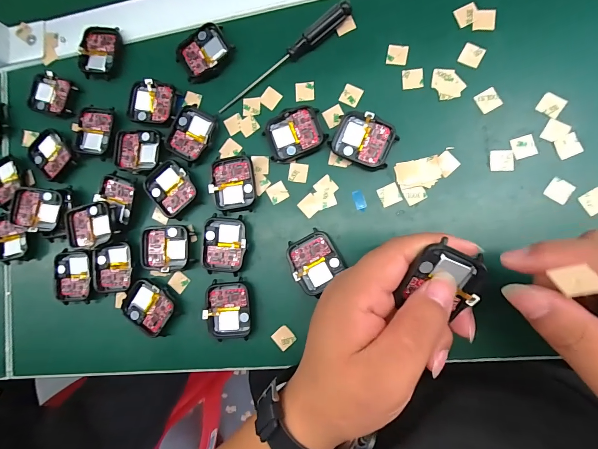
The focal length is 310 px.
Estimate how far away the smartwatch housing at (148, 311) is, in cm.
26.3
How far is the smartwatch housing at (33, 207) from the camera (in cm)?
27.5
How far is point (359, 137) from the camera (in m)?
0.237
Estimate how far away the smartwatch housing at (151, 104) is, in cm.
27.3
